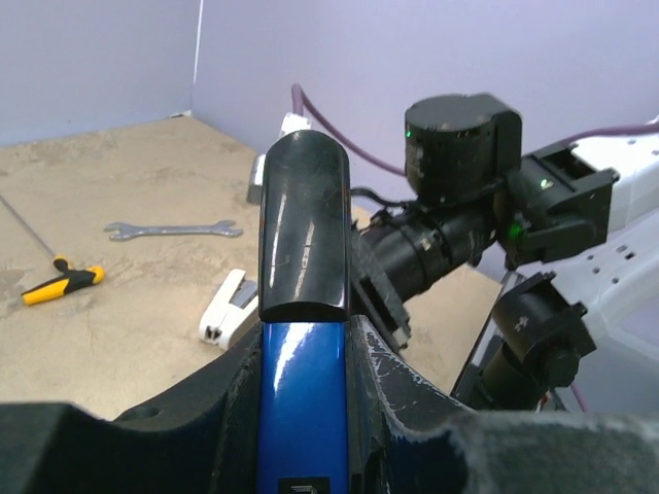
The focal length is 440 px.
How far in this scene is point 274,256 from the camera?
12.2cm

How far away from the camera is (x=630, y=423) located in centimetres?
3.3

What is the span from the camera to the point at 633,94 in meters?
0.549

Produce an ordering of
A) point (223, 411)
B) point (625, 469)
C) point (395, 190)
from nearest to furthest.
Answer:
point (625, 469)
point (223, 411)
point (395, 190)

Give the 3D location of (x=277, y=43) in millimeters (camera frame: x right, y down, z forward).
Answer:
(-93, -363, 793)

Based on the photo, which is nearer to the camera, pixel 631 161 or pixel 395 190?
pixel 631 161

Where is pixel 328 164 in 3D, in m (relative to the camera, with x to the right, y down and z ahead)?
(0.000, -0.025, 0.132)

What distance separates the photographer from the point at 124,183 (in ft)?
2.142

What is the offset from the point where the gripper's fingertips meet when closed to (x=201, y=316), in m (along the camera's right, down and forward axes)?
(-0.134, 0.049, 0.334)

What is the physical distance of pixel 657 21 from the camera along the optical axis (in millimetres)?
512

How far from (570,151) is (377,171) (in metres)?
0.468

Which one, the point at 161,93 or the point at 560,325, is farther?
the point at 161,93

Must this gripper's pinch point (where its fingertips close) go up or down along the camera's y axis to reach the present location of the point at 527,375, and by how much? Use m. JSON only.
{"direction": "down", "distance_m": 0.099}

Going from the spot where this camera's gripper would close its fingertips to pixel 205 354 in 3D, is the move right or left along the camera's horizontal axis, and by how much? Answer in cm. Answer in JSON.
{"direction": "left", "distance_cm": 11.9}

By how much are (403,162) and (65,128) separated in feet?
1.877

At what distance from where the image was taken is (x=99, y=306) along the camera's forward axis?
1.495 ft

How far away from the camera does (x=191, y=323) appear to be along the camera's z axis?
1.539ft

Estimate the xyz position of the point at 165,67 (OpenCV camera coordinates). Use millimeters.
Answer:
(-316, -345, 855)

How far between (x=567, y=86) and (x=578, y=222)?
15.19 inches

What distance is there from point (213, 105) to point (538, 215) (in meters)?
0.789

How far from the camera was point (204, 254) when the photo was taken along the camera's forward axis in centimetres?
56.8

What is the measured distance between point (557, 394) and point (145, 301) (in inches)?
18.82

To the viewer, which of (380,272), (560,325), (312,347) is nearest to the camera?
(312,347)

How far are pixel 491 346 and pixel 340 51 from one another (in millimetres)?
519

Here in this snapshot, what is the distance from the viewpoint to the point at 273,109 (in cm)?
84.8

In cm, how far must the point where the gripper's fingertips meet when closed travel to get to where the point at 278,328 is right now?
3.1

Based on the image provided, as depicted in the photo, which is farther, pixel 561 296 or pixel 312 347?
pixel 561 296
